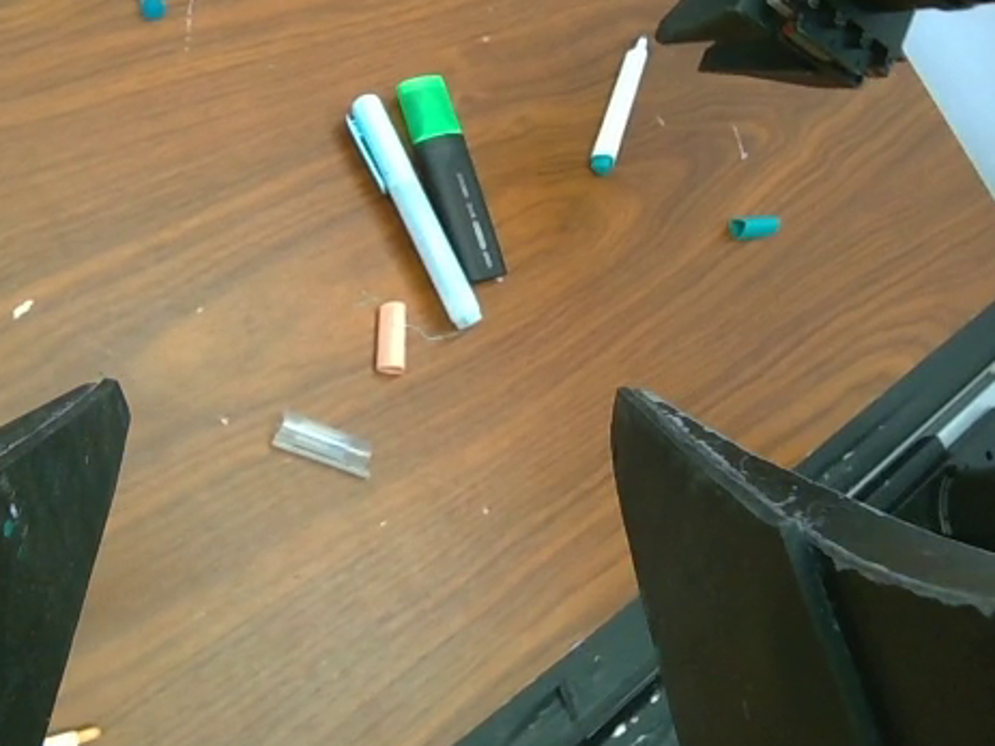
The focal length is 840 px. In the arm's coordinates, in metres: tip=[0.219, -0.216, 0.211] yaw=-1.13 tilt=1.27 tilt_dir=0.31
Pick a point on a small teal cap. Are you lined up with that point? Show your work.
Small teal cap: at (748, 228)
Going straight down, the gripper lands at: (184, 522)
Offset right in the image ≈ 0.303 m
Offset up in the image ≈ 0.176 m
Image right, in the arm's axes = (cos(yaw), sin(yaw)) = (cos(-1.13), sin(-1.13)) = (0.427, -0.904)
Image up, in the arm's axes = (-sin(yaw), cos(yaw)) = (0.904, 0.427)
Move = offset right × image right + offset up × image up = 0.303 × (0.427, -0.904) + 0.176 × (0.904, 0.427) = (0.288, -0.199) m
Target = tip + move = (0.219, -0.216) + (0.288, -0.199) = (0.507, -0.415) m
Distance to move = √(0.288² + (-0.199)²) = 0.350 m
Lined up (within 0.02 m)? 0.350 ≥ 0.02, so no
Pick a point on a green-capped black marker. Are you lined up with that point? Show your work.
Green-capped black marker: at (424, 99)
Going straight down, the gripper lands at: (184, 522)
Offset right in the image ≈ 0.091 m
Offset up in the image ≈ 0.199 m
Image right, in the arm's axes = (cos(yaw), sin(yaw)) = (cos(-1.13), sin(-1.13)) = (0.427, -0.904)
Image up, in the arm's axes = (-sin(yaw), cos(yaw)) = (0.904, 0.427)
Move = offset right × image right + offset up × image up = 0.091 × (0.427, -0.904) + 0.199 × (0.904, 0.427) = (0.219, 0.003) m
Target = tip + move = (0.219, -0.216) + (0.219, 0.003) = (0.438, -0.213) m
Distance to move = √(0.219² + 0.003²) = 0.219 m
Lined up (within 0.02 m)? 0.219 ≥ 0.02, so no
